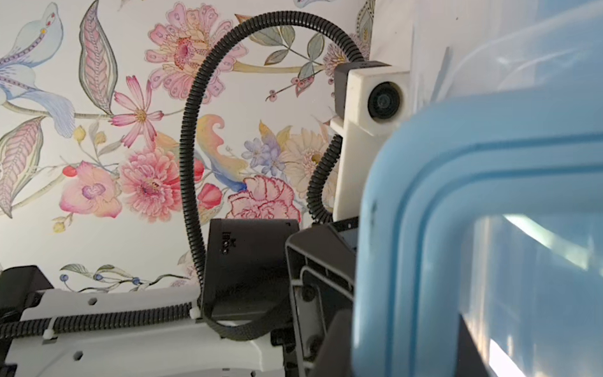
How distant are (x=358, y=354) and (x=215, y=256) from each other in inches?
8.45

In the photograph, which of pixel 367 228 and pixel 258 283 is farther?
pixel 258 283

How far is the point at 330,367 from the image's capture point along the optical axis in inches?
3.28

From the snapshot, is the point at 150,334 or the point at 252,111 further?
the point at 252,111

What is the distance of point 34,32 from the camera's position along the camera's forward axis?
698mm

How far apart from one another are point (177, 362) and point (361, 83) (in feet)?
0.74

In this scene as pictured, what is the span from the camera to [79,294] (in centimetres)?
36.2

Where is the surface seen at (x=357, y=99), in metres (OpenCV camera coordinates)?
(0.029, -0.043, 0.219)

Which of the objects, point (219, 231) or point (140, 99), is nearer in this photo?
point (219, 231)

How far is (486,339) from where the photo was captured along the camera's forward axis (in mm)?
319

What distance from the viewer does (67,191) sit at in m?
0.79

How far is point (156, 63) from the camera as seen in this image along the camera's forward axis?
2.398 feet

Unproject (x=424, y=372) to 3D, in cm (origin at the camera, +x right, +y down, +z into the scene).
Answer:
(2.1, 2.8, 7.6)

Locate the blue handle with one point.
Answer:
[459,158]

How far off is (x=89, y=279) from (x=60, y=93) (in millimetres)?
298

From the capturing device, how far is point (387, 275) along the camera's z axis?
75 mm

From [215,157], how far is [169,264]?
0.19m

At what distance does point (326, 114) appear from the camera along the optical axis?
79.3cm
